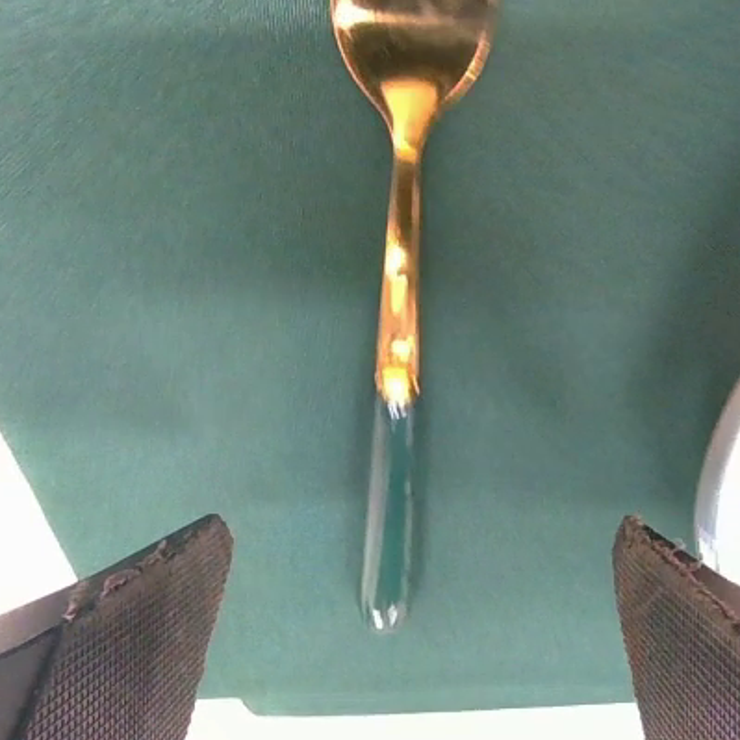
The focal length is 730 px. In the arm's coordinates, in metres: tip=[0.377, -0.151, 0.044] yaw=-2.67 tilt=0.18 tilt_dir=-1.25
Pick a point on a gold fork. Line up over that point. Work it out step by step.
Gold fork: pixel (414, 49)
Where the gripper would land: (416, 448)
Error right in the image ≈ 0.001 m
Error up in the image ≈ 0.084 m
Image right, in the arm's axes = (cos(yaw), sin(yaw)) = (cos(-2.67), sin(-2.67)) = (-0.891, -0.454)
Image up, in the arm's axes = (-sin(yaw), cos(yaw)) = (0.454, -0.891)
Move = error right × image right + error up × image up = 0.001 × (-0.891, -0.454) + 0.084 × (0.454, -0.891) = (0.037, -0.075) m
Goal = tip + move = (0.377, -0.151) + (0.037, -0.075) = (0.414, -0.226) m
Length of the move = √(0.037² + (-0.075)²) = 0.084 m
Lined up to begin with (within 0.02 m)? 0.084 ≥ 0.02, so no
